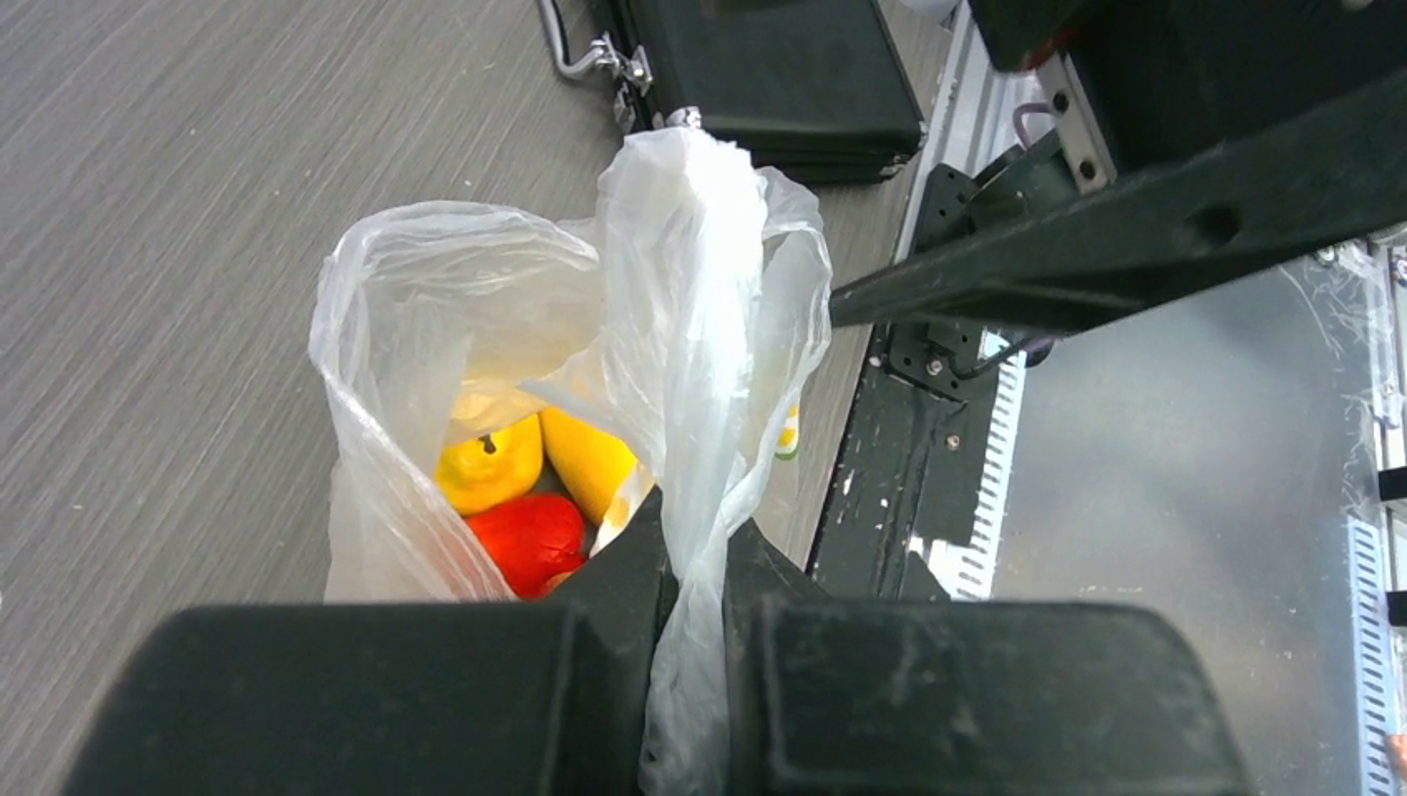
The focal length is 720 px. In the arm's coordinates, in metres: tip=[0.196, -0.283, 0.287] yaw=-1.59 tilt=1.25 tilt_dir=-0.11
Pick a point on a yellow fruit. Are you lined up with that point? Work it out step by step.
Yellow fruit: pixel (593, 460)
Going straight down, the gripper lands at: (554, 604)
Gap right in the image: about 0.008 m
Gap up in the image: about 0.063 m
Image right, in the arm's axes = (cos(yaw), sin(yaw)) = (cos(-1.59), sin(-1.59)) = (-0.019, -1.000)
Image up, in the arm's axes = (-sin(yaw), cos(yaw)) = (1.000, -0.019)
Move = gap right * image right + gap up * image up = 0.008 * (-0.019, -1.000) + 0.063 * (1.000, -0.019) = (0.063, -0.009) m
Goal = tip + move = (0.196, -0.283) + (0.063, -0.009) = (0.259, -0.292) m
Length of the move = sqrt(0.063^2 + (-0.009)^2) = 0.064 m
Lined up (within 0.02 m)? 0.064 >= 0.02, so no
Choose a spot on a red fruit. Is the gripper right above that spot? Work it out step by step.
Red fruit: pixel (530, 531)
Going straight down, the gripper lands at: (554, 604)
Gap right in the image: about -0.019 m
Gap up in the image: about 0.029 m
Image right, in the arm's axes = (cos(yaw), sin(yaw)) = (cos(-1.59), sin(-1.59)) = (-0.019, -1.000)
Image up, in the arm's axes = (-sin(yaw), cos(yaw)) = (1.000, -0.019)
Move = gap right * image right + gap up * image up = -0.019 * (-0.019, -1.000) + 0.029 * (1.000, -0.019) = (0.029, 0.018) m
Goal = tip + move = (0.196, -0.283) + (0.029, 0.018) = (0.225, -0.265) m
Length of the move = sqrt(0.029^2 + 0.018^2) = 0.034 m
Lined up (within 0.02 m)? 0.034 >= 0.02, so no
